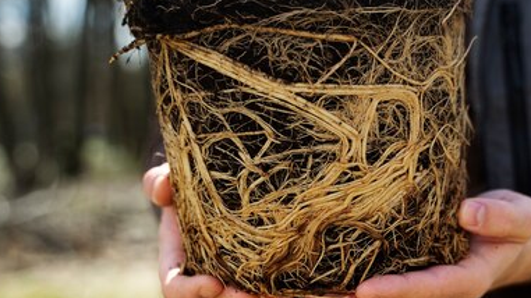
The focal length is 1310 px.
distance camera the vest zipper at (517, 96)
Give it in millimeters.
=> about 883 millimeters
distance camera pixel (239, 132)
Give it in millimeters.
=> about 711 millimeters
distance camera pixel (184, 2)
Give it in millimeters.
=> about 690 millimeters
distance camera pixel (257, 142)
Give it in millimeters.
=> about 710 millimeters
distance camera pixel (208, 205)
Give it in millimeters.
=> about 734 millimeters
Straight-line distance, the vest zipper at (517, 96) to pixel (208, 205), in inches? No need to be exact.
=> about 10 inches
